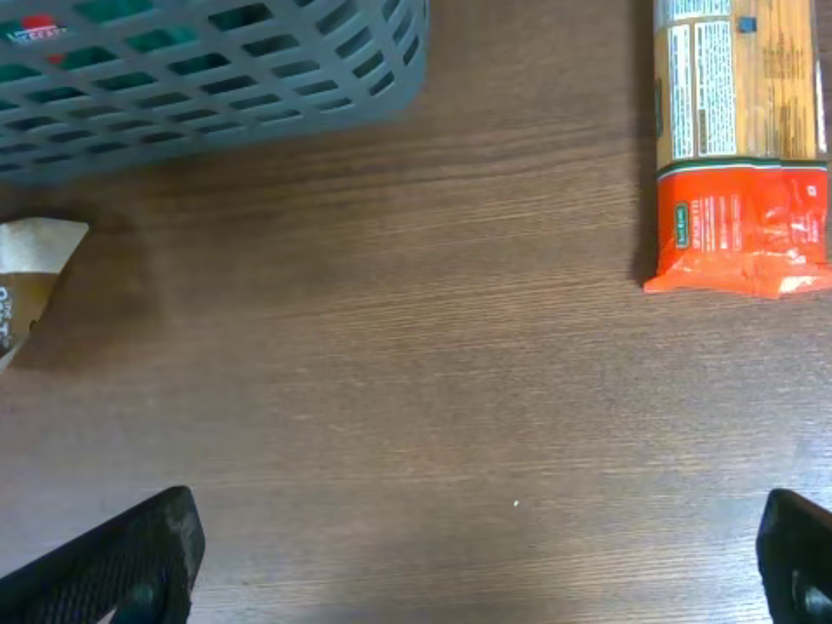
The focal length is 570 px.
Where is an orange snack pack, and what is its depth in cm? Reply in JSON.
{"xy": [739, 77], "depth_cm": 29.8}
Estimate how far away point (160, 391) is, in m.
0.370
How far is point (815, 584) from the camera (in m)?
0.079
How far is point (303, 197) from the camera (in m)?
0.367
